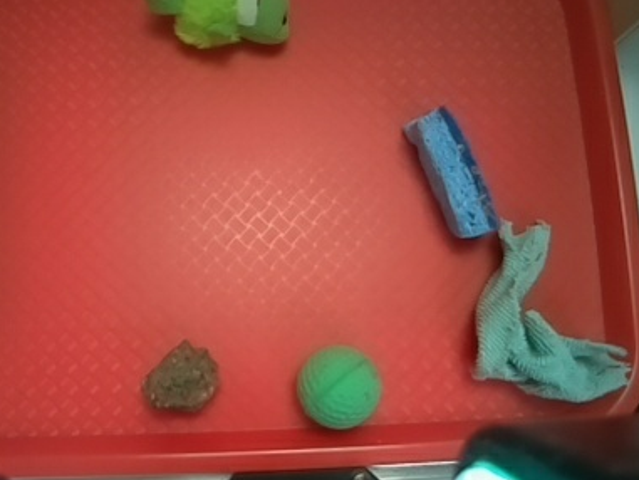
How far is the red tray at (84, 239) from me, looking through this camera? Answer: 11.3in.
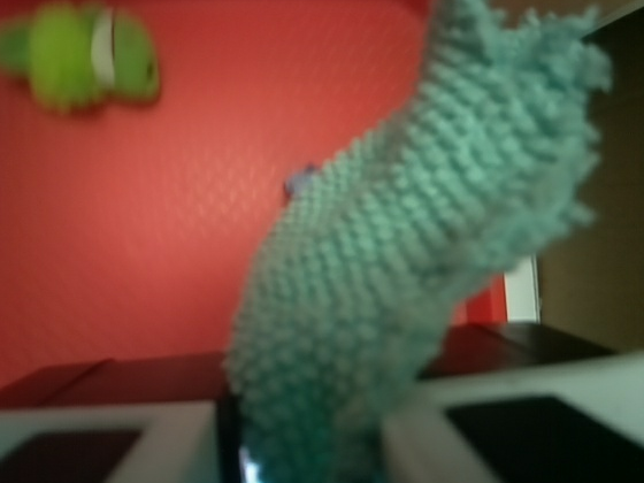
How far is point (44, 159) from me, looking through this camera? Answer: 6.8in.
